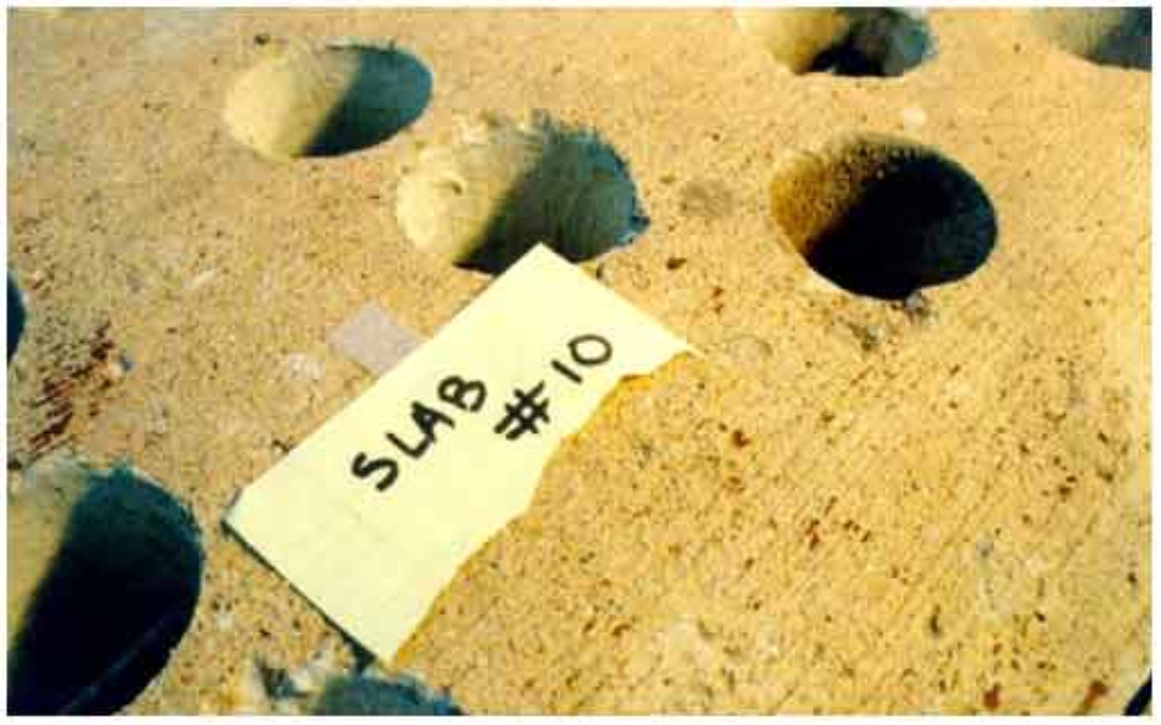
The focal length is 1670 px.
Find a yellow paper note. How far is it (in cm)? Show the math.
Pixel: (443, 446)
Edge pixels: (299, 586), (610, 292)
Size in the image = sqrt((610 - 299)**2 + (586 - 292)**2) = 428 px
Actual size ~ 15.9 cm
Distance from the camera = focal length * actual size / size in the image = 1670 * 15.9 / 428 = 62.0 cm
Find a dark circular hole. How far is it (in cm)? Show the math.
Pixel: (520, 195)
Edge pixels: (398, 202), (635, 190)
Size in the image = sqrt((635 - 398)**2 + (202 - 190)**2) = 237 px
Actual size ~ 10.5 cm
Distance from the camera = focal length * actual size / size in the image = 1670 * 10.5 / 237 = 74.0 cm
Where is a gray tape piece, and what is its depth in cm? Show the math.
Pixel: (373, 339)
Edge pixels: (330, 333), (418, 344)
Size in the image = sqrt((418 - 330)**2 + (344 - 333)**2) = 89 px
Actual size ~ 3.5 cm
Distance from the camera = focal length * actual size / size in the image = 1670 * 3.5 / 89 = 65.7 cm
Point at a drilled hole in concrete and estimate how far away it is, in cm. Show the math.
Pixel: (95, 588)
Edge pixels: (73, 712), (116, 468)
Size in the image = sqrt((116 - 73)**2 + (712 - 468)**2) = 248 px
Actual size ~ 9.9 cm
Distance from the camera = focal length * actual size / size in the image = 1670 * 9.9 / 248 = 66.7 cm
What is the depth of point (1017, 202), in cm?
70.1
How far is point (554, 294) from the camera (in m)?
0.66
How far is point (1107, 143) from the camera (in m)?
0.73
